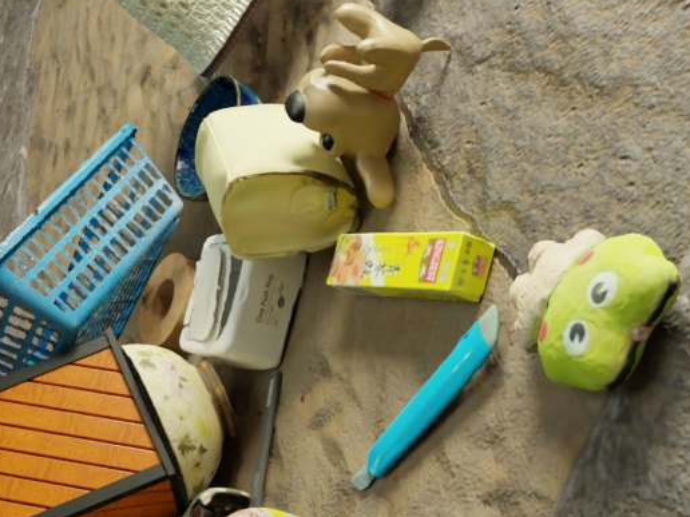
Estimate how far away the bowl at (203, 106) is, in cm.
110.0
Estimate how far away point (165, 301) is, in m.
1.15
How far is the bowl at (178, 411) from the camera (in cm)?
101.6
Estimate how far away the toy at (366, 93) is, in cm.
90.2
